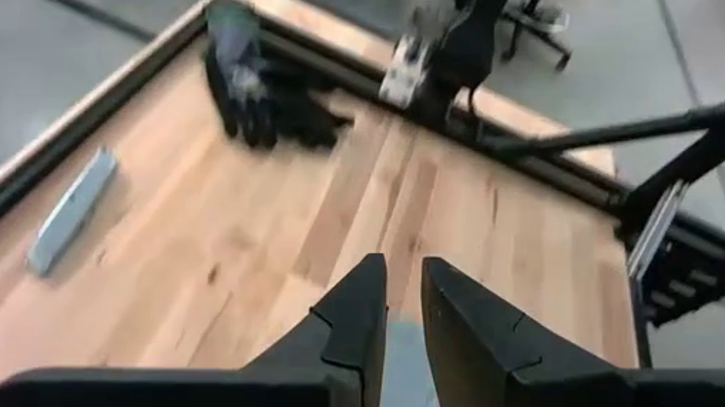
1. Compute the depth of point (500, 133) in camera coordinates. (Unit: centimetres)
About 74.0 cm.
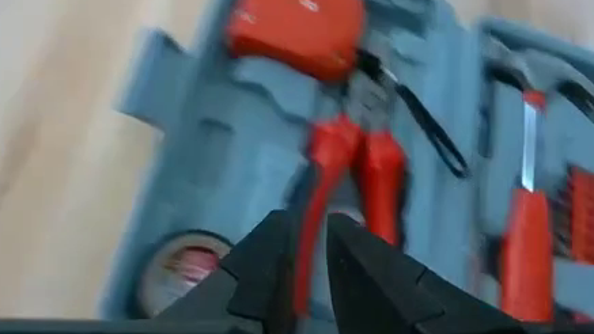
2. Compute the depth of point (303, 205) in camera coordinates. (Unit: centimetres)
About 19.3 cm.
